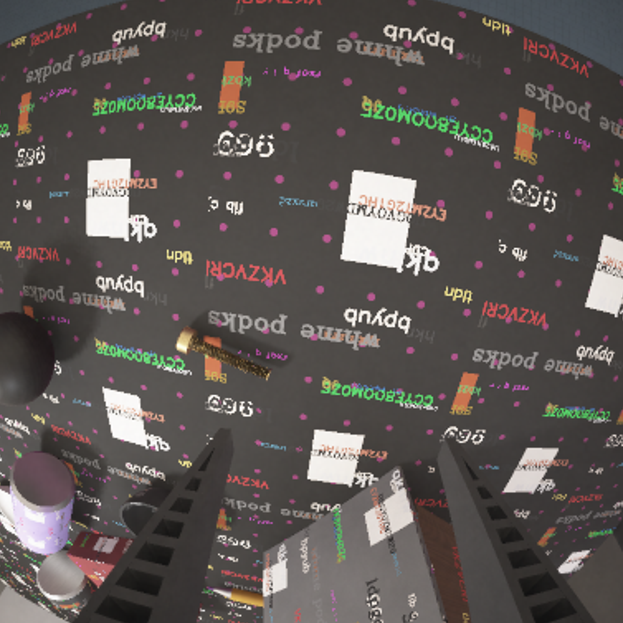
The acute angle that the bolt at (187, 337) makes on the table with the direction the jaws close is 19°.
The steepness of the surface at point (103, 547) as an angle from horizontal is 90°.
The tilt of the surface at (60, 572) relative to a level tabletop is 90°.
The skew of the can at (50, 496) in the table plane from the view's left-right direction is 58°.
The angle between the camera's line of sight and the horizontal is 70°.
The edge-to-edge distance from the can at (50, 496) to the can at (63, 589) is 7.2 cm.
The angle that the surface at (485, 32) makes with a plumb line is 90°.
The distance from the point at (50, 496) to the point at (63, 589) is 19.9 cm.
